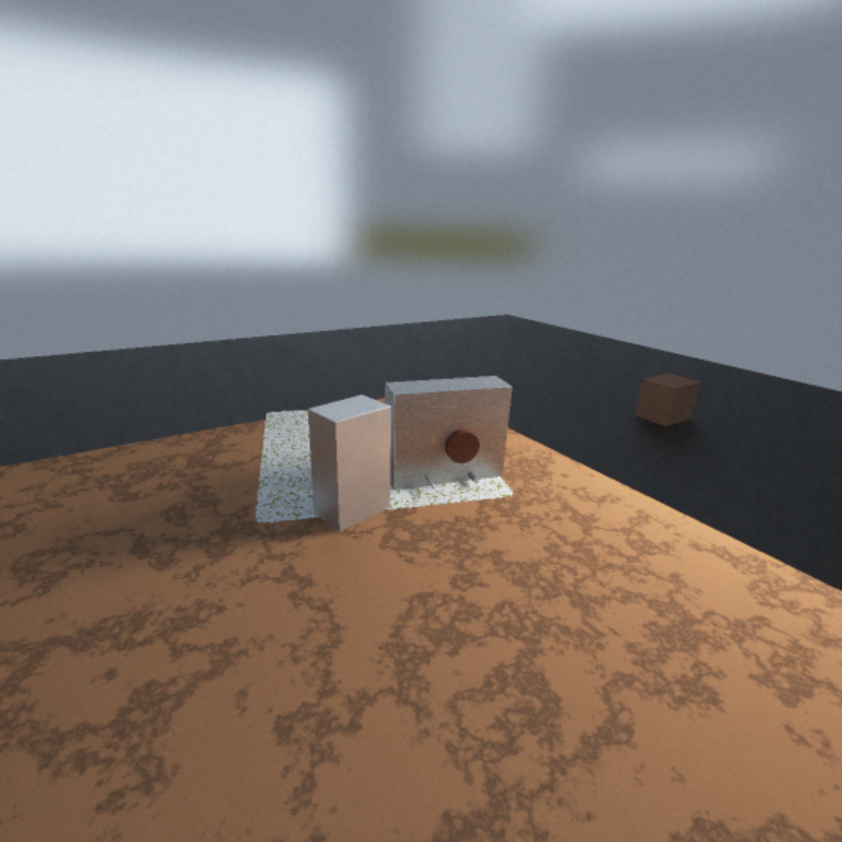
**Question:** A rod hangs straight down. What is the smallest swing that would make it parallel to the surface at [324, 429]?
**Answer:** 0 degrees.

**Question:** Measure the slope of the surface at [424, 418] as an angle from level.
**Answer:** 90 degrees.

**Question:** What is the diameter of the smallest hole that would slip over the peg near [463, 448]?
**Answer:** 54 millimeters.

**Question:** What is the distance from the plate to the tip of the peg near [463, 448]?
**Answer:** 14 millimeters.

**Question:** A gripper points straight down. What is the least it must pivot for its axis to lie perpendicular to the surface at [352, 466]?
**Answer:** 90 degrees.

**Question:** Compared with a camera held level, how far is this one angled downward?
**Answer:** 22 degrees.

